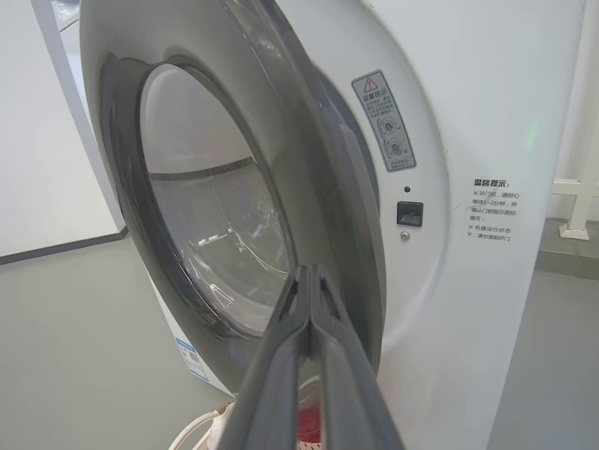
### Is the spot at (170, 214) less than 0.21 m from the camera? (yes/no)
no

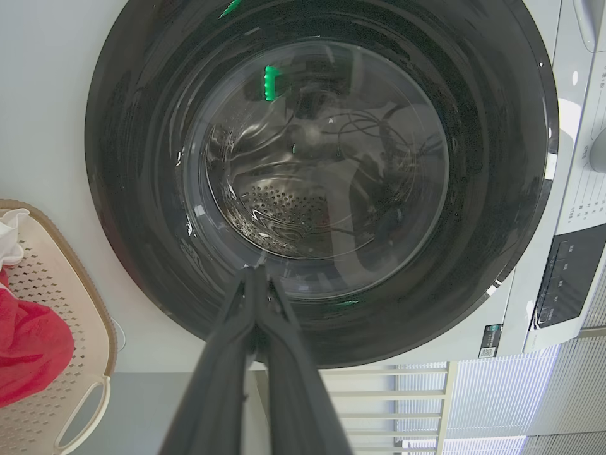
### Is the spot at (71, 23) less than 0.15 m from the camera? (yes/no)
no

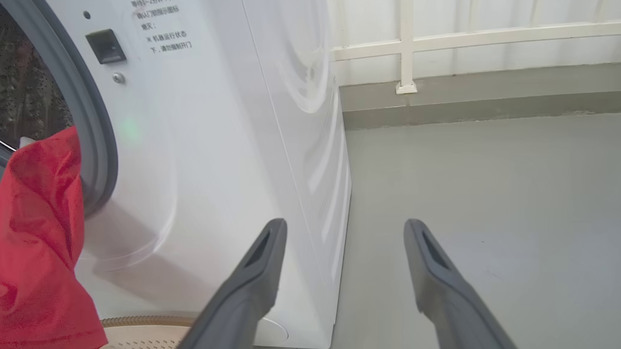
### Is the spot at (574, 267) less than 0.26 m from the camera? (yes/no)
no

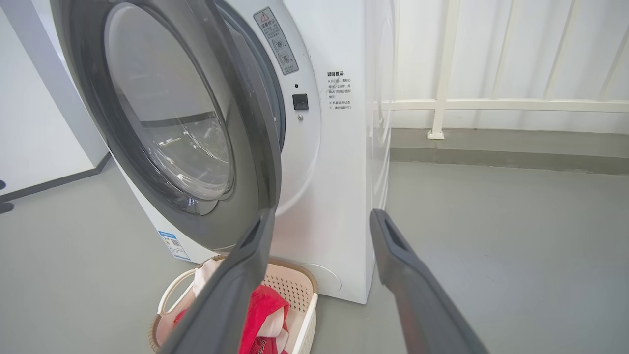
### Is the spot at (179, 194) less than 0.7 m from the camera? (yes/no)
yes

